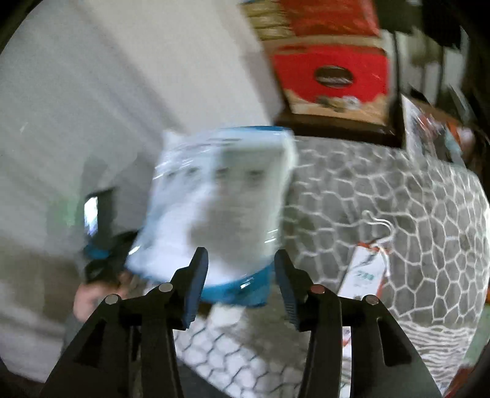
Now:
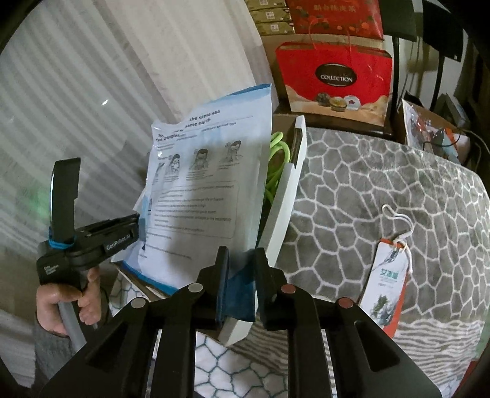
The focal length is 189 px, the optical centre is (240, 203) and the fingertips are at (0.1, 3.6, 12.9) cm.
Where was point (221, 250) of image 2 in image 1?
[199, 251]
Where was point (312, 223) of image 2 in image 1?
[295, 228]
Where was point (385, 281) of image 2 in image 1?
[360, 282]
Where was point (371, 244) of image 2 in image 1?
[348, 247]
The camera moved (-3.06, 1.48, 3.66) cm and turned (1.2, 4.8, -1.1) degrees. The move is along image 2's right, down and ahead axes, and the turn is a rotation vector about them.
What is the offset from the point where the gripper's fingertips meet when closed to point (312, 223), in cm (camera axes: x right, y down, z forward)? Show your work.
Match in image 1: (295, 228)
Lens distortion: small
Corrected for the turn = (295, 228) rotated by (-1.2, -4.8, 1.1) degrees = (278, 232)
Disparity in x = 278 - 312 = -34 px
Pixels from centre = 278 - 240 = 38 px
Depth = (focal length * move right - pixels from centre * move ahead) / disparity = (189 * (-3.06) - 38 * 3.66) / (-34) = (-578.34 - 139.08) / (-34) = -717.42 / (-34) = 21.1 cm
Right of the camera: about 8.6 cm
Down from the camera: about 2.5 cm
Offset = (right, down, depth) - fingertips = (8.6, 2.5, 21.1) - (0.1, 3.6, 12.9) = (8.5, -1.1, 8.2) cm
Between the fingers? no
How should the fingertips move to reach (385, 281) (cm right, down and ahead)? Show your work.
Match in image 1: (360, 282)
Lens distortion: too large to triangulate
Depth by eye: about 14.0 cm
Right of the camera: about 15.0 cm
Down from the camera: about 8.1 cm
Offset = (right, down, depth) - fingertips = (15.0, 8.1, 14.0) - (0.1, 3.6, 12.9) = (14.9, 4.5, 1.1) cm
Between the fingers? no
